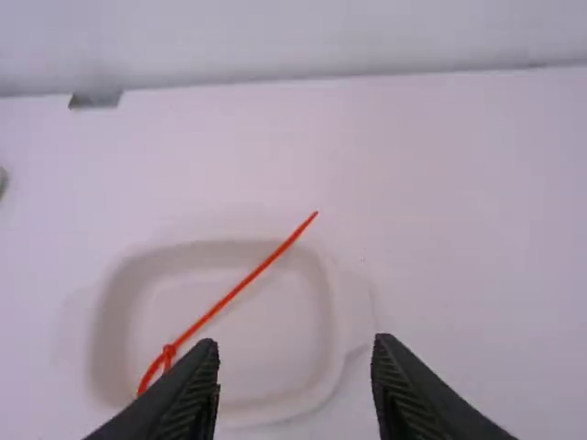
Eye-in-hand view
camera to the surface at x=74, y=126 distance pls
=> 0.437 m
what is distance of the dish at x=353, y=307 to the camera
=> 0.272 m
